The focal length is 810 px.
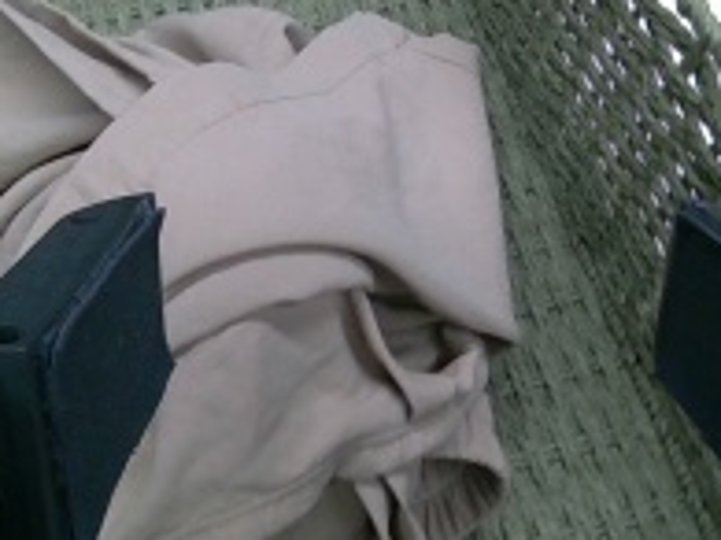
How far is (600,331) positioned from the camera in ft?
0.956

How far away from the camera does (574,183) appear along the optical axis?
297 mm

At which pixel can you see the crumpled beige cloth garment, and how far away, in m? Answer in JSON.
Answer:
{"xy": [223, 345], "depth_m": 0.165}

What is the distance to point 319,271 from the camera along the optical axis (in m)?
0.173

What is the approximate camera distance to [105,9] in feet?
1.148

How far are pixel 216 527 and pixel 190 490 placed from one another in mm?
12

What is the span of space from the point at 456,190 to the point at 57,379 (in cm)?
19.3

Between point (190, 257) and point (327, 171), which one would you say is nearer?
point (190, 257)

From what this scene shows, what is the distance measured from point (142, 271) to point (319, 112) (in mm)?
127

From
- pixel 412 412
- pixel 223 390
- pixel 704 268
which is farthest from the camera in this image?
pixel 412 412

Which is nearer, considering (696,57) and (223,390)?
(223,390)

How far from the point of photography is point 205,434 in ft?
0.524

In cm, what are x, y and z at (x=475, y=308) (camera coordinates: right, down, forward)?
(3.2, 1.1, 22.2)

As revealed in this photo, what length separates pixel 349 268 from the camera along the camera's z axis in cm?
18.1

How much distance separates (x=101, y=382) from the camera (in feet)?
0.285

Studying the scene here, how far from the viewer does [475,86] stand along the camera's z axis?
288 mm

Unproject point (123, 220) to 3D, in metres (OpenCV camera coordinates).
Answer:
(-0.029, -0.006, 0.099)

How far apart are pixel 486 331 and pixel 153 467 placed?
0.108 meters
